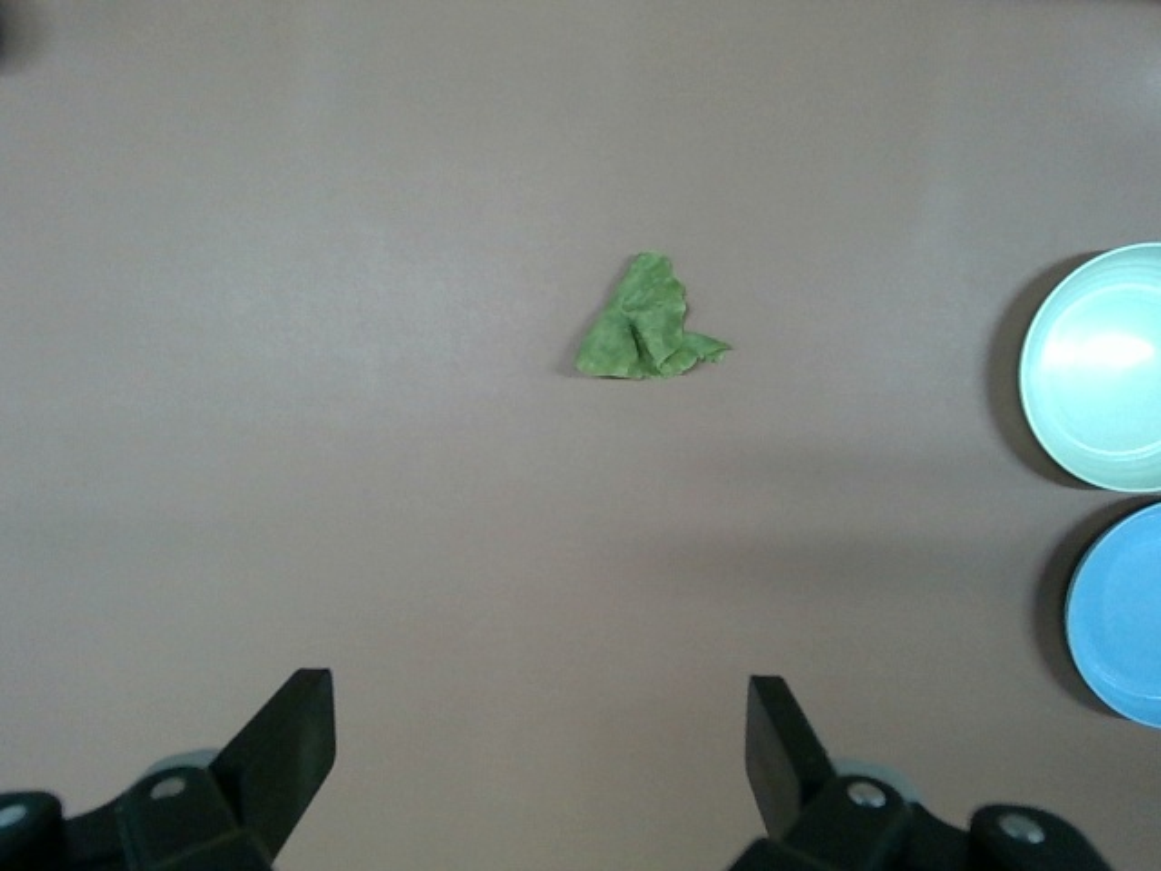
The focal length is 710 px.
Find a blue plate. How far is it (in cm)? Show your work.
Position in the image: (1114, 597)
Edge pixels: (1112, 527), (1112, 708)
Apparent size = 708 - 527 = 181 px
Real size ≈ 15.2 cm
Distance = focal length * real size / apparent size = 710 * 15.2 / 181 = 59.6 cm
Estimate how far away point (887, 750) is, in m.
0.603
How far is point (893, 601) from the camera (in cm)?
59.4
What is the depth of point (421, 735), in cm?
60.8
